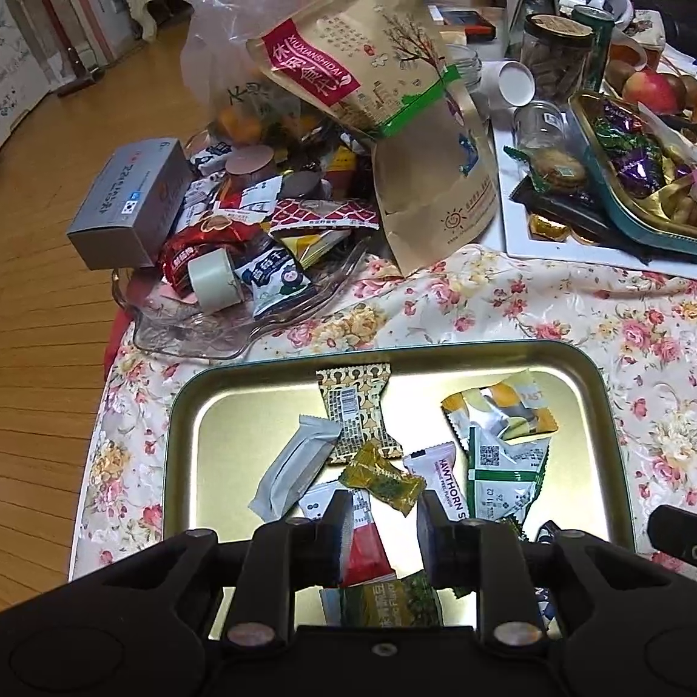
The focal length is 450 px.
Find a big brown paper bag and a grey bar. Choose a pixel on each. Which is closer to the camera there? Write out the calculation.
Big brown paper bag: at (424, 182), depth ≈ 31.4 cm
Grey bar: at (294, 464), depth ≈ 28.4 cm
Compare the depths: 28.4 < 31.4
Answer: grey bar
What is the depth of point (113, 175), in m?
0.329
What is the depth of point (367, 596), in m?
0.263
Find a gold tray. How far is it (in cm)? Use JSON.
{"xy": [182, 437], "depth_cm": 30.8}
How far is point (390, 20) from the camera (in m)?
0.261
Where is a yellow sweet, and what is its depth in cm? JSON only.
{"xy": [382, 477], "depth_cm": 28.2}
